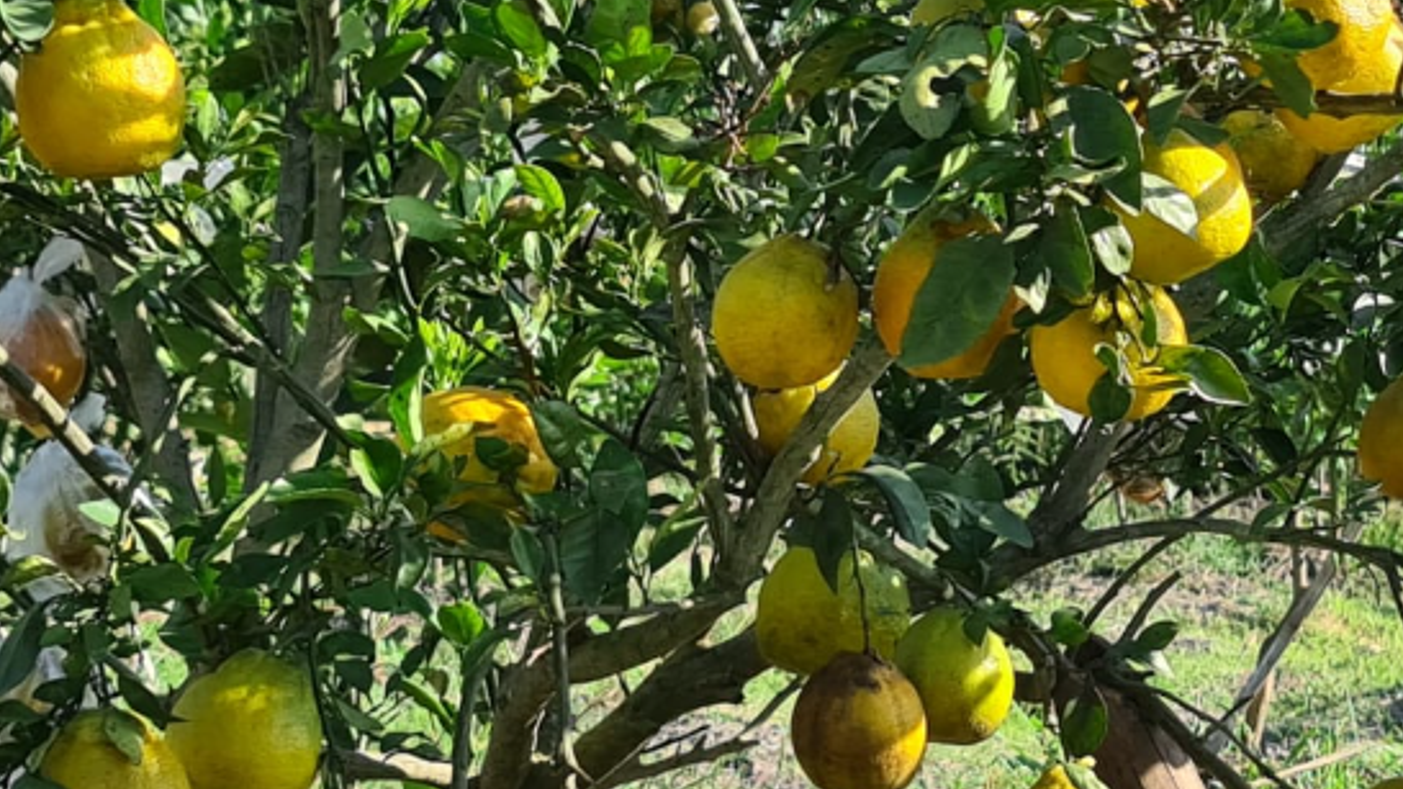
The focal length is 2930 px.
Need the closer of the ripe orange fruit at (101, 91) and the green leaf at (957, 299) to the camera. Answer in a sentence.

In the depth comparison of the ripe orange fruit at (101, 91) and the green leaf at (957, 299), the closer one is the green leaf.

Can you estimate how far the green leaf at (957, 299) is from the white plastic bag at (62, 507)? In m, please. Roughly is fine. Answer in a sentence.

Going straight from the white plastic bag at (62, 507) to the green leaf at (957, 299) covers 0.9 metres.

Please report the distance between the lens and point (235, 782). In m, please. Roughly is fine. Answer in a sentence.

The camera is separated from point (235, 782) by 1.5 metres.

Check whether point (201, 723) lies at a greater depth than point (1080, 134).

Yes

